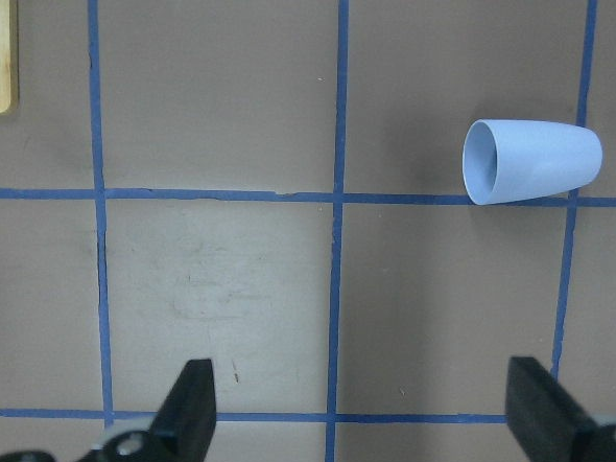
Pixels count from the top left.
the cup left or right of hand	Right
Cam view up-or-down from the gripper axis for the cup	Up
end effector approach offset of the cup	282 millimetres
